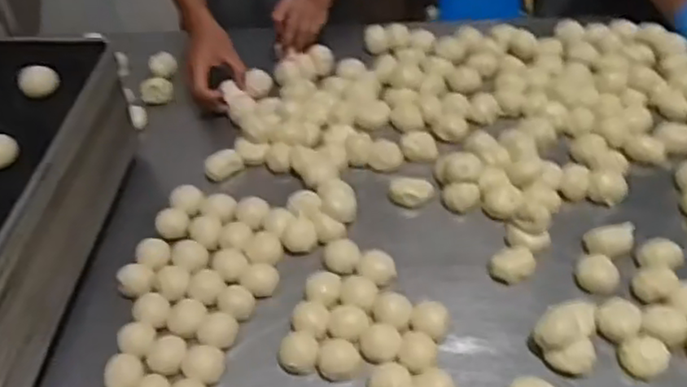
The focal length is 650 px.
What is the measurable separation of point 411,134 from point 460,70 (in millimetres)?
161

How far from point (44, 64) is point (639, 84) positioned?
2.694 feet

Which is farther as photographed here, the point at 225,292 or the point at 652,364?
the point at 225,292

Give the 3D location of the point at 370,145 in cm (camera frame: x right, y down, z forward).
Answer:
(3.6, -6.5, 90.8)

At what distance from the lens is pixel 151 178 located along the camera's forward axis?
0.974 meters

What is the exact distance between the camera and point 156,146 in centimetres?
103.1

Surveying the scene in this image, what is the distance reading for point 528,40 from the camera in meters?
1.059

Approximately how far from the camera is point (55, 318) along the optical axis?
72.6 centimetres

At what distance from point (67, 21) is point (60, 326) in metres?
1.366

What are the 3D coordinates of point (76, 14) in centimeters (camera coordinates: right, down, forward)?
(-76.1, -50.8, 185.2)

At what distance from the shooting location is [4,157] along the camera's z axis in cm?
75.8

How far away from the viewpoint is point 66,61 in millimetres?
824

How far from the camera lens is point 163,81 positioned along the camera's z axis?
1042mm

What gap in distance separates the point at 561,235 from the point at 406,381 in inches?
13.07

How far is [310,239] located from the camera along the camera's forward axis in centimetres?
80.4

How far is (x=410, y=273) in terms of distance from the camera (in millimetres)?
803

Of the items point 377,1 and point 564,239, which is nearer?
point 564,239

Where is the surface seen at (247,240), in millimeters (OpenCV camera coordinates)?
(-122, 60, 811)

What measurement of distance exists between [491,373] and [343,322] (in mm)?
169

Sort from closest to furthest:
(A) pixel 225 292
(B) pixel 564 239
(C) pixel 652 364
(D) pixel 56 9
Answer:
(C) pixel 652 364, (A) pixel 225 292, (B) pixel 564 239, (D) pixel 56 9

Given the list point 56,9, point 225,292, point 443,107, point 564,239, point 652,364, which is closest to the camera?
point 652,364

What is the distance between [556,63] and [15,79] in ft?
2.526

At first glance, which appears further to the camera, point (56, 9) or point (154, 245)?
point (56, 9)
